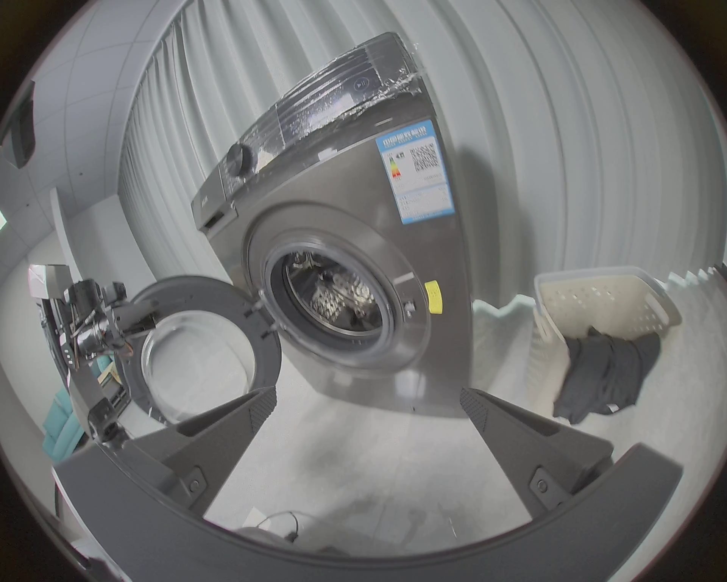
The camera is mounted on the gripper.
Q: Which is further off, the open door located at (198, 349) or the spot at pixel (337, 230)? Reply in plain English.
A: Of the open door located at (198, 349) and the spot at pixel (337, 230), the camera is farther from the open door located at (198, 349).
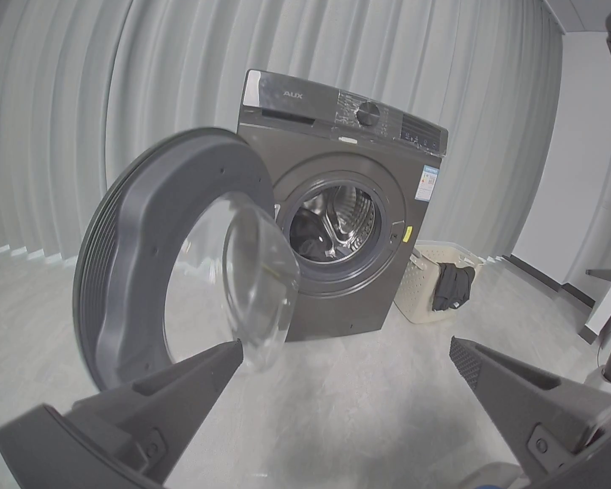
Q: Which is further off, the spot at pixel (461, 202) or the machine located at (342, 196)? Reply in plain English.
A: Of the spot at pixel (461, 202) and the machine located at (342, 196), the camera is farther from the spot at pixel (461, 202).
